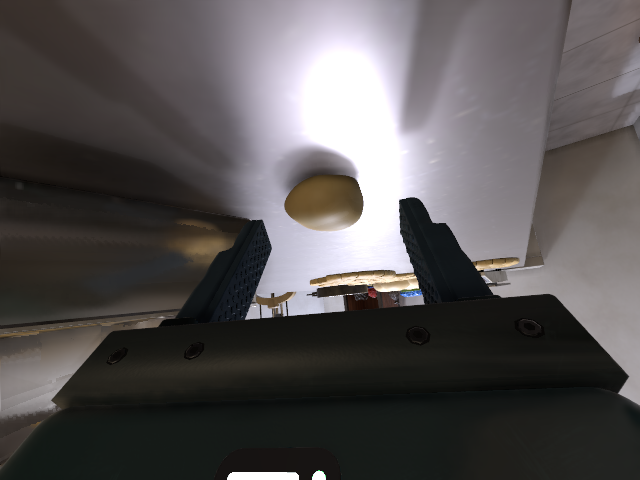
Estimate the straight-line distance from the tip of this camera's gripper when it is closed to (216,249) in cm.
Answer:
8.1

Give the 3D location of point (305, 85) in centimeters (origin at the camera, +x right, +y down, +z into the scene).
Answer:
(-0.4, -4.8, 8.6)

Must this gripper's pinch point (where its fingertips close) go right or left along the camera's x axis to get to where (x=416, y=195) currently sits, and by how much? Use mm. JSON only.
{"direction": "right", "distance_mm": 63}

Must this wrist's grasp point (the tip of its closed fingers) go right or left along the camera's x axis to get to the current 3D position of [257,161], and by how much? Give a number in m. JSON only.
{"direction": "left", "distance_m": 0.035}

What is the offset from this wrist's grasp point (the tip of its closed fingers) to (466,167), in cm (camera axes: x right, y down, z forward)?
(7.8, -3.4, 0.7)

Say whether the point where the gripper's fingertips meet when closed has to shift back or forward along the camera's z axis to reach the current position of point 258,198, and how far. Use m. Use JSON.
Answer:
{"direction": "forward", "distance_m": 0.019}

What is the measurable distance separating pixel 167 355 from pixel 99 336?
0.206 metres

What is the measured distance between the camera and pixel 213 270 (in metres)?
0.117

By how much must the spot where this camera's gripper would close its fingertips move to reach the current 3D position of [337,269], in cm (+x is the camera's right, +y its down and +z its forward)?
(3.6, 7.9, 51.6)

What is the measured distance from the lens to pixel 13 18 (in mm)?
59

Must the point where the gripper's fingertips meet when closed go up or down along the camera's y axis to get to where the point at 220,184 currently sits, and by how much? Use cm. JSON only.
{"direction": "up", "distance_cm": 2.1}

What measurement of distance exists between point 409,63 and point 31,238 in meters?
0.162

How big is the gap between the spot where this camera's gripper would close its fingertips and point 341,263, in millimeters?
409

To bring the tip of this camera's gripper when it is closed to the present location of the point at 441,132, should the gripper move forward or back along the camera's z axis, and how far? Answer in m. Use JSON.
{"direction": "back", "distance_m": 0.032}

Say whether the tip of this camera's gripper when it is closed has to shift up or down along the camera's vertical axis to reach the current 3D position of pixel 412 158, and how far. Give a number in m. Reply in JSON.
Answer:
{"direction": "up", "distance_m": 0.033}

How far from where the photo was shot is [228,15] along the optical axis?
63mm

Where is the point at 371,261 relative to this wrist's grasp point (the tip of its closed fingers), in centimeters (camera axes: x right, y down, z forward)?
(10.1, 5.3, 42.6)

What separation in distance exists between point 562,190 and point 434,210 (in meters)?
2.473

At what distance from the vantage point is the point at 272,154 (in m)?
0.123

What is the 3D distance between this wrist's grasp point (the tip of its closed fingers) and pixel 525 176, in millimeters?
138
